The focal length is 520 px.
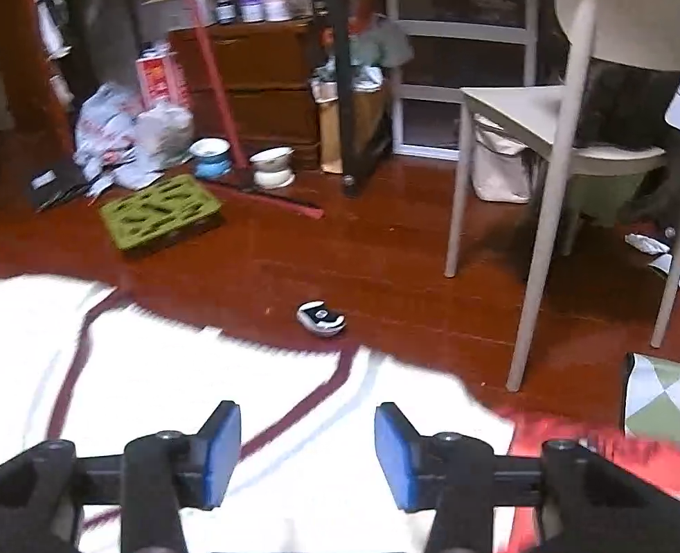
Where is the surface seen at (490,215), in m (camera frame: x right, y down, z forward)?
(0.407, -0.165, 1.342)

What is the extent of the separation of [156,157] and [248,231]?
0.579 m

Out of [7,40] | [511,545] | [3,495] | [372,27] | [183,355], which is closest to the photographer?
[3,495]

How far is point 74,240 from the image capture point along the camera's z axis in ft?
4.593

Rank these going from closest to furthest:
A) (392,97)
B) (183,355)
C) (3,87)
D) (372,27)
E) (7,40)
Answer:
(183,355) < (372,27) < (392,97) < (7,40) < (3,87)

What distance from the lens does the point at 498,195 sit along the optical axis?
1376 millimetres

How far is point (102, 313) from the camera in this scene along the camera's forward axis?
0.312m

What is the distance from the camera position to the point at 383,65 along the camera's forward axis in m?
1.419

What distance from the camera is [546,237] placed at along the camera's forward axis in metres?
0.697

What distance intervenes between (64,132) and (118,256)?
31.16 inches

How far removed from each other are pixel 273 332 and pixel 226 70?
0.892 m

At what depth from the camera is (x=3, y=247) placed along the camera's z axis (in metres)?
1.412

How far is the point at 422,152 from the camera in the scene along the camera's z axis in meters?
1.642

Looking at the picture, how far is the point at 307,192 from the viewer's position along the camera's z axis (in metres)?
1.495

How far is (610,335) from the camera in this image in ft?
3.094

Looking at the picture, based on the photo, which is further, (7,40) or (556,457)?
(7,40)

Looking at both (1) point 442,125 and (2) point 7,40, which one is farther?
(2) point 7,40

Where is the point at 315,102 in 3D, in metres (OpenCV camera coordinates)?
(-0.068, -0.513, 1.461)

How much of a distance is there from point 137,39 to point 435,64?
4.344 feet

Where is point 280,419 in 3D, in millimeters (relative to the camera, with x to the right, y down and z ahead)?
(-28, 69, 240)

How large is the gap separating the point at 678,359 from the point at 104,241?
1484mm

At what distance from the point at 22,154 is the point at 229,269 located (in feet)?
5.358

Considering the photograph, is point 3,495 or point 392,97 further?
point 392,97
